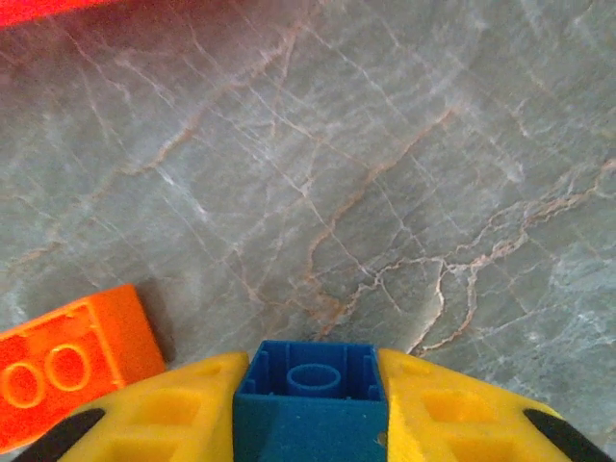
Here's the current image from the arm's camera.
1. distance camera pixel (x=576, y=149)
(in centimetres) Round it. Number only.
10
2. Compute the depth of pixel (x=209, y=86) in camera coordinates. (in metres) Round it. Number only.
0.12
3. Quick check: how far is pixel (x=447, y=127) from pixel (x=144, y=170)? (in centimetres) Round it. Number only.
9
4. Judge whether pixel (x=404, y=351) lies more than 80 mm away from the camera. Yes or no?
Yes
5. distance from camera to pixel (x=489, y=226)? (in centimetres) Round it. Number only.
10
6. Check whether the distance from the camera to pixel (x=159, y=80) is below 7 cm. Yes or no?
No
